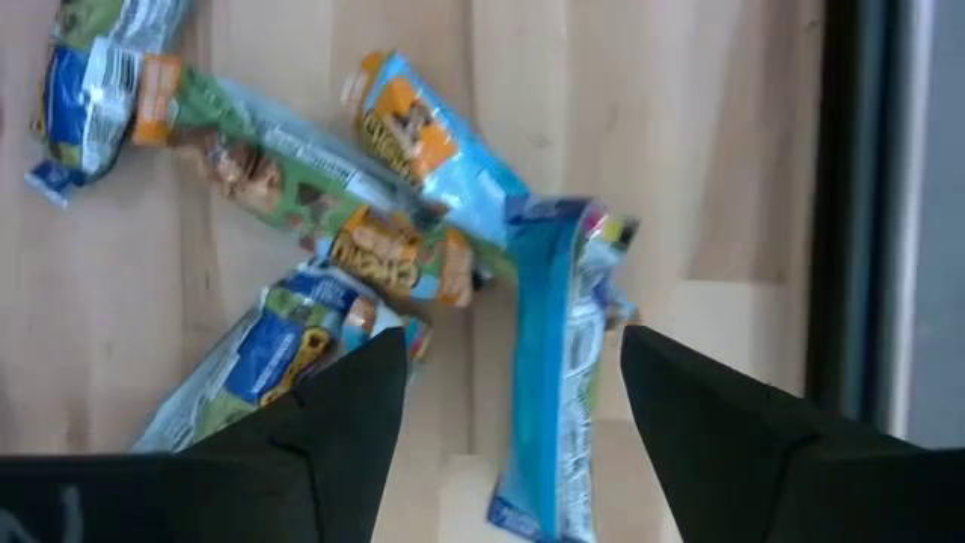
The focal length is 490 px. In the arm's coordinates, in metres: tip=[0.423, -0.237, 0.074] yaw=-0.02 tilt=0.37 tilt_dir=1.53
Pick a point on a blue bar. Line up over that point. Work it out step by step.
Blue bar: pixel (551, 362)
Spot straight below the gripper: (515, 334)
Offset right in the picture: about 0.010 m
Offset up in the picture: about -0.008 m
Picture right, in the arm's axes = (cos(yaw), sin(yaw)) = (cos(-0.02), sin(-0.02)) = (1.000, -0.020)
Picture up, in the arm's axes = (-sin(yaw), cos(yaw)) = (0.020, 1.000)
Move = offset right * picture right + offset up * picture up = 0.010 * (1.000, -0.020) + (-0.008) * (0.020, 1.000) = (0.010, -0.008) m
Goal = tip + move = (0.423, -0.237) + (0.010, -0.008) = (0.433, -0.245) m
Distance to move = sqrt(0.010^2 + (-0.008)^2) = 0.013 m
Already lined up (within 0.02 m)? 0.013 < 0.02, so yes
